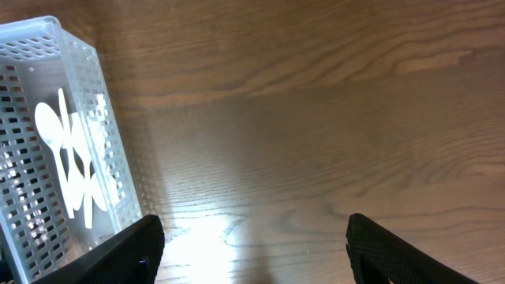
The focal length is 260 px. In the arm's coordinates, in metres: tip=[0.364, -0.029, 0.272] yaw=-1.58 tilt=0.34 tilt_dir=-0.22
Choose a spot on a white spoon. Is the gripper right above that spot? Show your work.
White spoon: at (48, 123)
Spot straight below the gripper: (236, 146)
Gap right in the picture ~ -0.253 m
Gap up in the picture ~ 0.034 m
Picture right, in the arm's axes = (cos(yaw), sin(yaw)) = (cos(-1.58), sin(-1.58)) = (-0.009, -1.000)
Picture up, in the arm's axes = (-sin(yaw), cos(yaw)) = (1.000, -0.009)
Move = gap right * picture right + gap up * picture up = -0.253 * (-0.009, -1.000) + 0.034 * (1.000, -0.009) = (0.036, 0.253) m
New position = tip + move = (0.364, -0.029) + (0.036, 0.253) = (0.400, 0.224) m
Distance to move = sqrt(0.036**2 + 0.253**2) = 0.256 m
Lined up (within 0.02 m)? 0.256 >= 0.02, so no
